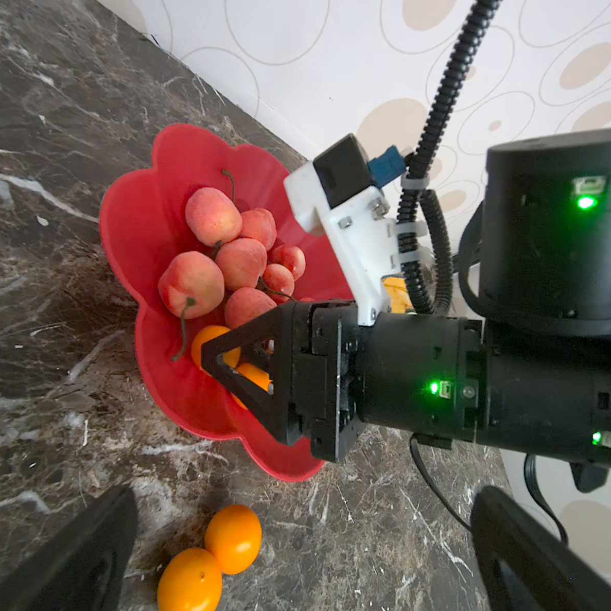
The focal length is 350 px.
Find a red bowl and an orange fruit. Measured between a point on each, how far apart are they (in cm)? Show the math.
Red bowl: at (144, 226), depth ≈ 22.0 cm
Orange fruit: at (189, 590), depth ≈ 17.2 cm
Difference in the image plane ≈ 18.6 cm
Depth difference = 22.0 - 17.2 = 4.8 cm
Total distance = sqrt(difference in the image plane^2 + depth difference^2) = sqrt(18.6^2 + 4.8^2) = 19.2 cm
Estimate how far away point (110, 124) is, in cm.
26.6
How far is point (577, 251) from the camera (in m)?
0.110
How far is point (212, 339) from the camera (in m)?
0.213
